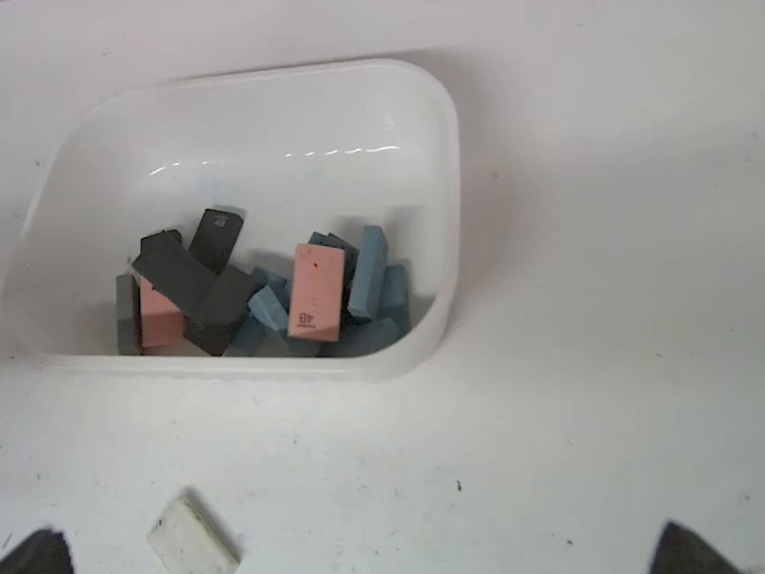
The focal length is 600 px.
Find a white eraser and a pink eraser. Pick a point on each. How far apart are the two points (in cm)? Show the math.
White eraser: pixel (203, 563), depth ~ 28.8 cm
Pink eraser: pixel (315, 304), depth ~ 29.9 cm
Offset in the image plane ~ 12.7 cm
Depth offset = 29.9 - 28.8 = 1.1 cm
Straight-line distance = sqrt(offset in the image plane**2 + depth offset**2) = sqrt(12.7**2 + 1.1**2) = 12.7 cm
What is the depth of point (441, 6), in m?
0.427
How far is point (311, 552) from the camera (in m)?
0.288
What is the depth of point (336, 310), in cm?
30.1
